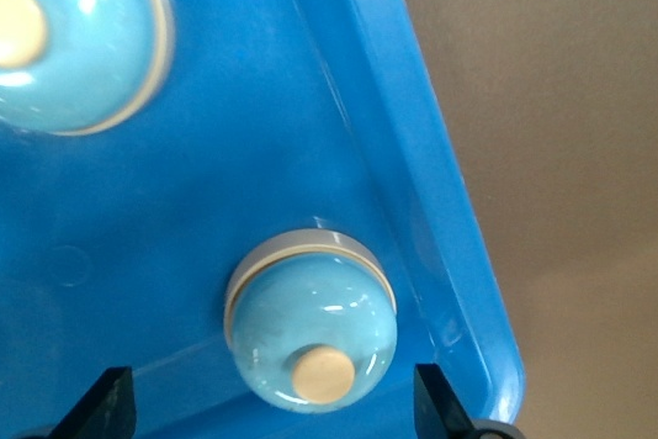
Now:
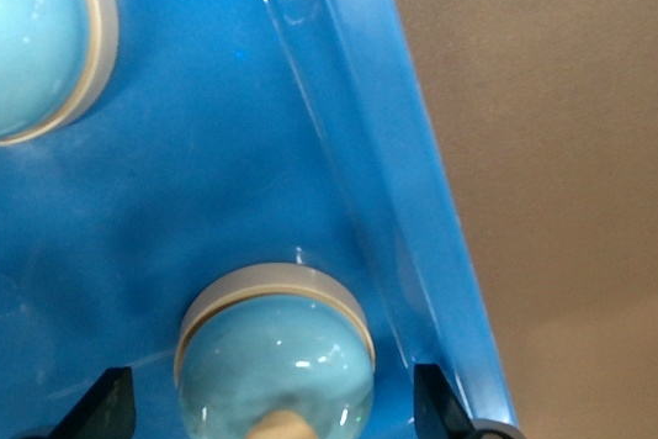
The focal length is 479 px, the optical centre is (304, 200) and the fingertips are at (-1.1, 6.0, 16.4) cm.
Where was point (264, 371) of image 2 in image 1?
[304, 314]
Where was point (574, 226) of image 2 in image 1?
[563, 188]
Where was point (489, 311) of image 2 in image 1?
[494, 270]
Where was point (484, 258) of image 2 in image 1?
[487, 219]
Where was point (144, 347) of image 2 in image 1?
[196, 307]
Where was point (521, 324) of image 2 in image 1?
[523, 277]
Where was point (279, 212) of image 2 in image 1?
[309, 184]
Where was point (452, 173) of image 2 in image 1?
[456, 145]
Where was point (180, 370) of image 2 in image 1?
[231, 321]
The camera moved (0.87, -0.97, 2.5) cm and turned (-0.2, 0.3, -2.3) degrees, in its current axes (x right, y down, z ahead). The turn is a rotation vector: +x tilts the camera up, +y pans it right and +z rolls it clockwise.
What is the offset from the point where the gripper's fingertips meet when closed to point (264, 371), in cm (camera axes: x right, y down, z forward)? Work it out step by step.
Same point in image 1: (304, 314)
Lens distortion: small
Without the rotation = (304, 314) rotated by (0.2, -0.3, 2.3) degrees = (297, 312)
Parallax in y = 312 - 371 = -59 px
Pixels from centre = 312 - 200 = 112 px
Depth = (focal length × move down - pixels from centre × move ahead) / parallax = (479 × (-0.97) - 112 × 2.5) / (-59) = (-464.63 - 280) / (-59) = -744.63 / (-59) = 12.6 cm
Right of the camera = (x - centre x) × depth / focal length = (264 - 304) × 12.6 / 479 = -1.1 cm
Down from the camera = (y - centre y) × depth / focal length = (371 - 200) × 12.6 / 479 = 4.5 cm
From the fingertips = (right, down, depth) - fingertips = (-1.1, 4.5, 12.6) - (-1.1, 6.0, 16.4) = (0.0, -1.5, -3.8) cm
Would the fingertips close on that exact spot? no
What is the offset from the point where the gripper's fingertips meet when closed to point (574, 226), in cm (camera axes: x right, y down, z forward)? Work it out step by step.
Same point in image 1: (563, 188)
Lens distortion: small
Without the rotation = (563, 188) rotated by (0.2, -0.3, 2.3) degrees = (560, 197)
Parallax in y = 197 - 226 = -29 px
Pixels from centre = 197 - 200 = -3 px
Depth = (focal length × move down - pixels from centre × move ahead) / parallax = (479 × (-0.97) - (-3) × 2.5) / (-29) = (-464.63 - (-7.5)) / (-29) = -457.13 / (-29) = 15.8 cm
Right of the camera = (x - centre x) × depth / focal length = (574 - 304) × 15.8 / 479 = 8.9 cm
Down from the camera = (y - centre y) × depth / focal length = (226 - 200) × 15.8 / 479 = 0.9 cm
From the fingertips = (right, down, depth) - fingertips = (8.9, 0.9, 15.8) - (-1.1, 6.0, 16.4) = (10.0, -5.1, -0.6) cm
Would the fingertips close on that exact spot? no
